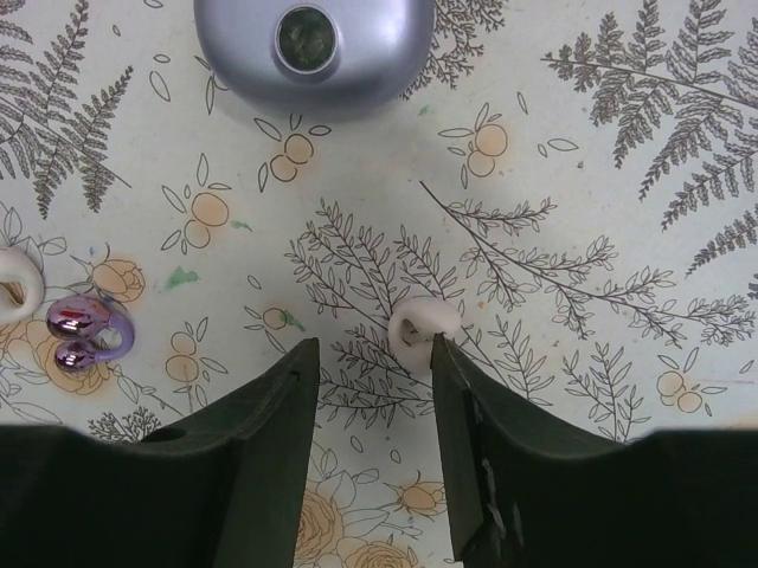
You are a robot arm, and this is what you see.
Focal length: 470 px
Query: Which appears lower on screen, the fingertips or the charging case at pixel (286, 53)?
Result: the fingertips
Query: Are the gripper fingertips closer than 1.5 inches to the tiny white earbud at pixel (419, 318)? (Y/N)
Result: Y
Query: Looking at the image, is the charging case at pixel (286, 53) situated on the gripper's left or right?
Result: left
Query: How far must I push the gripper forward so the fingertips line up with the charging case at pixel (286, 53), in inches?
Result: 1.6
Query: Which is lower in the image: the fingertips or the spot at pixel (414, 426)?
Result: the spot at pixel (414, 426)
